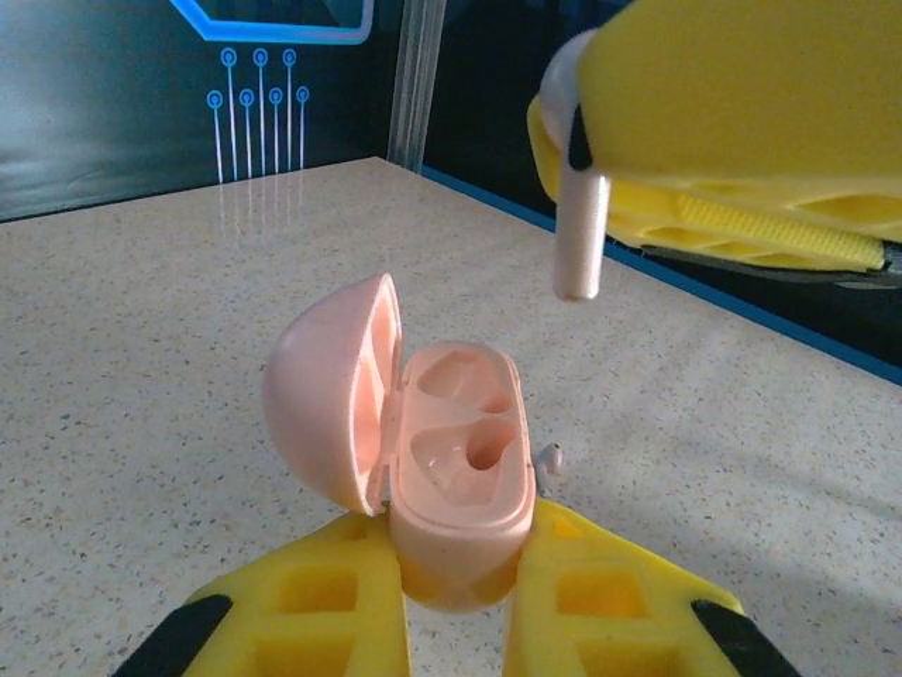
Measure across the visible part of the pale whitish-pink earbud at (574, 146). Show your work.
Actual size ≈ 3.2 cm
Opposite edges: (566, 43), (587, 299)
Size in pixels = √((587 − 566)² + (299 − 43)²) = 257 px
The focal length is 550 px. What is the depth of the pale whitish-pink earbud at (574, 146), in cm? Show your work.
Distance = focal length × actual size / size in pixels = 550 × 3.2 / 257 = 6.8 cm
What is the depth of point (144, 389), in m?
0.321
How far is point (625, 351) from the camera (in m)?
0.448
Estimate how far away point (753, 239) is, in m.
0.078
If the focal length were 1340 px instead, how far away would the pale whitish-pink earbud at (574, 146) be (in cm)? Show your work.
Distance = focal length × actual size / size in pixels = 1340 × 3.2 / 257 = 16.7 cm
